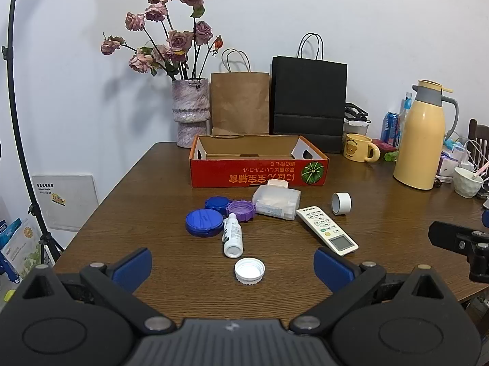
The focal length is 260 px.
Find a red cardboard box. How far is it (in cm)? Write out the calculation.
Location: (247, 160)
Endpoints: (189, 161), (328, 160)
Apparent size = √((328 − 189)² + (161 − 160)²) = 139 px
Real size ≈ 32.3 cm
Depth = focal length × real size ÷ apparent size = 260 × 32.3 ÷ 139 = 60.4 cm
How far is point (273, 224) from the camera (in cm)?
45.4
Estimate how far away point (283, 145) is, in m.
0.783
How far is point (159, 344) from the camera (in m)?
0.050
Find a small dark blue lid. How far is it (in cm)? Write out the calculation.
Location: (201, 221)
Endpoints: (185, 222), (222, 222)
Apparent size = 222 − 185 = 37 px
Real size ≈ 6.3 cm
Depth = focal length × real size ÷ apparent size = 260 × 6.3 ÷ 37 = 44.3 cm
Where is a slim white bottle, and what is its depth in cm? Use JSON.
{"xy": [231, 236], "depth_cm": 37.6}
